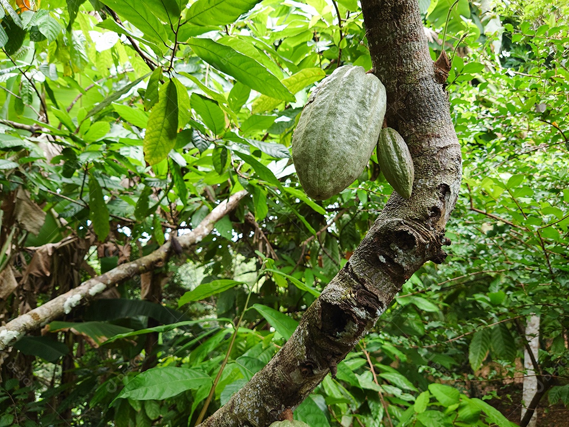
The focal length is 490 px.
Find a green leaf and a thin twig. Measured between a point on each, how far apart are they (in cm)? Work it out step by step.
Green leaf: at (164, 328), depth ≈ 107.2 cm
Thin twig: at (134, 42), depth ≈ 91.8 cm
Gap in the image plane ≈ 56.7 cm
Depth gap = 107.2 - 91.8 = 15.4 cm
Distance = √(gap in the image plane² + depth gap²) = √(56.7² + 15.4²) = 58.8 cm
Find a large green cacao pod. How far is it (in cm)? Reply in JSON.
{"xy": [338, 130], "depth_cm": 59.2}
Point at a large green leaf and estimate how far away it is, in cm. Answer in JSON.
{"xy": [240, 68], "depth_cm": 75.4}
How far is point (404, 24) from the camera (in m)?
0.633
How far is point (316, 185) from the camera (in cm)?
58.9
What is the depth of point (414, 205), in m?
0.625
